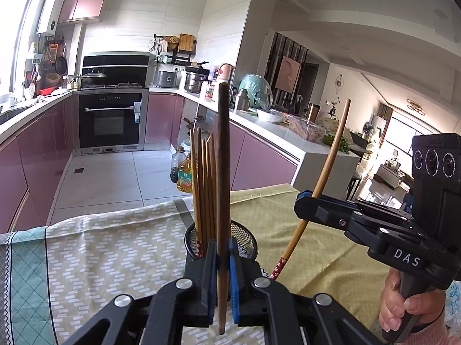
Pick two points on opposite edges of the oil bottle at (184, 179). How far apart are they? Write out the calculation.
Real span ≈ 28.7 cm
Endpoints: (184, 160), (184, 192)
Span in pixels = 192 − 160 = 32 px
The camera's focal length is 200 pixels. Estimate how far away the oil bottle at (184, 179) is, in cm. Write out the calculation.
Distance from the camera = focal length × real span / span in pixels = 200 × 28.7 / 32 = 179.4 cm
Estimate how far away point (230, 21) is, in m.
1.50
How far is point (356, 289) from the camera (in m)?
0.30
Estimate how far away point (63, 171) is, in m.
1.49
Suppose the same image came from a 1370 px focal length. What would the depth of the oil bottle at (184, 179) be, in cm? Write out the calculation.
Distance from the camera = focal length × real span / span in pixels = 1370 × 28.7 / 32 = 1228.7 cm
